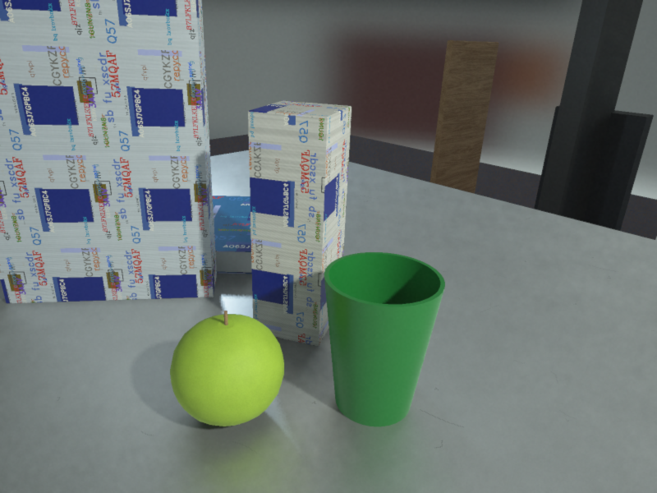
[request] The cup at (x=379, y=332) from the box at (x=296, y=212), distance? Tell me briefly.
[reply] approx 13.2 cm
[request] need distance the point at (x=103, y=461) to the point at (x=620, y=177)
Answer in a sentence.
[reply] I get 254.2 cm.
[request] Could you estimate how much farther the box at (x=296, y=212) is from the camera than the cup at (x=379, y=332)? Tell me briefly.
[reply] Looks like 8.7 cm.
[request] If I'm looking through this camera, how far away is the point at (x=540, y=330)? Tell me briefly.
[reply] About 48.1 cm from the camera.
[request] Distance between the point at (x=88, y=122) and the point at (x=540, y=330) please
Answer in a sentence.
[reply] I'd say 45.7 cm.
